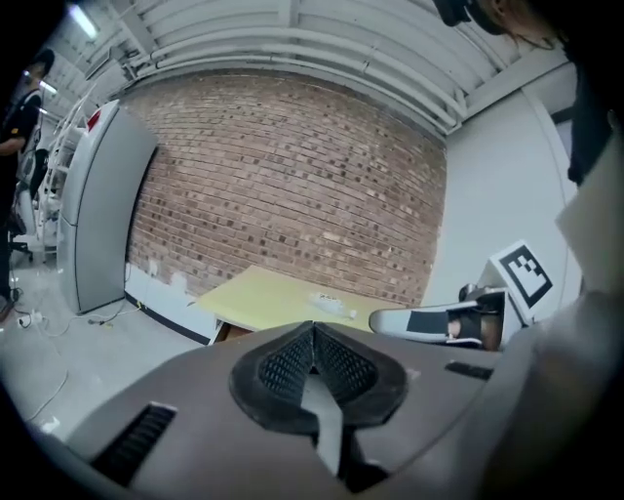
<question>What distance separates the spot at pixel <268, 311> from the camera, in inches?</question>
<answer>Its depth is about 17.5 in.</answer>
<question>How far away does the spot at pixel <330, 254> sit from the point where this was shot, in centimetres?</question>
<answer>Approximately 101.4 cm.</answer>
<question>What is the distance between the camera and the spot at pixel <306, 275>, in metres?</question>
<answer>1.002 m from the camera.</answer>
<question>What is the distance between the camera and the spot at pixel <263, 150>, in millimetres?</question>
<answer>Approximately 923 mm.</answer>
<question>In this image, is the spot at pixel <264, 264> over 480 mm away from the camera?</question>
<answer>Yes</answer>
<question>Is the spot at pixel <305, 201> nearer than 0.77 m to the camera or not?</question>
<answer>No</answer>
